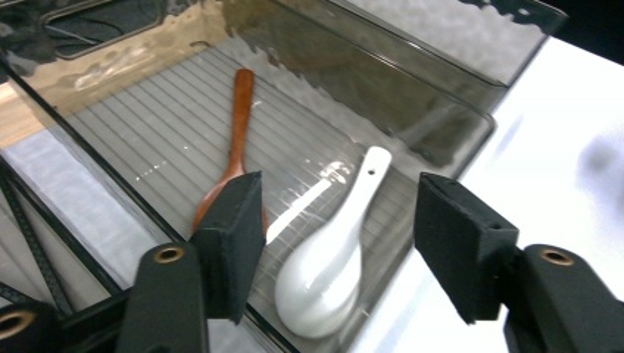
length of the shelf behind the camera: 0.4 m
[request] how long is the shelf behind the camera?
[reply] the shelf behind the camera is 0.4 m long.
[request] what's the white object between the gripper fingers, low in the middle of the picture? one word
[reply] spoon
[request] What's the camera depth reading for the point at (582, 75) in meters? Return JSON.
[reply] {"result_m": 0.344}
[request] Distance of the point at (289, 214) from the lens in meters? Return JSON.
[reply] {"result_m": 0.208}
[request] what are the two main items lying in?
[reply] they're lying in a see-through plastic tray with a ridged bottom.
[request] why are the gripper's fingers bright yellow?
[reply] they're black, not yellow
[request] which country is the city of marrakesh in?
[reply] marrakesh is in morocco.
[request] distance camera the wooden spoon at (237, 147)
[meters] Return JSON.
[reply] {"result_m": 0.227}
